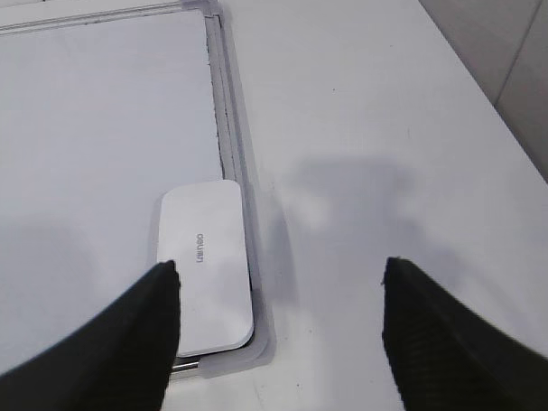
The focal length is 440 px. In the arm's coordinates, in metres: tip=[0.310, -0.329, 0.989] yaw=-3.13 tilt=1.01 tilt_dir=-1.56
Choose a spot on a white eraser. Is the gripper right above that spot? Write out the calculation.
White eraser: at (206, 266)
Going straight down, the gripper lands at: (277, 404)
Gap right in the picture ≈ -0.047 m
Gap up in the picture ≈ 0.080 m
Picture right, in the arm's axes = (cos(yaw), sin(yaw)) = (cos(-3.13), sin(-3.13)) = (-1.000, -0.012)
Picture up, in the arm's axes = (-sin(yaw), cos(yaw)) = (0.012, -1.000)
Move = gap right × picture right + gap up × picture up = -0.047 × (-1.000, -0.012) + 0.080 × (0.012, -1.000) = (0.048, -0.079) m
Target = tip + move = (0.310, -0.329) + (0.048, -0.079) = (0.358, -0.408) m
Distance to move = √(0.048² + (-0.079)²) = 0.092 m
Lined up (within 0.02 m)? 0.092 ≥ 0.02, so no
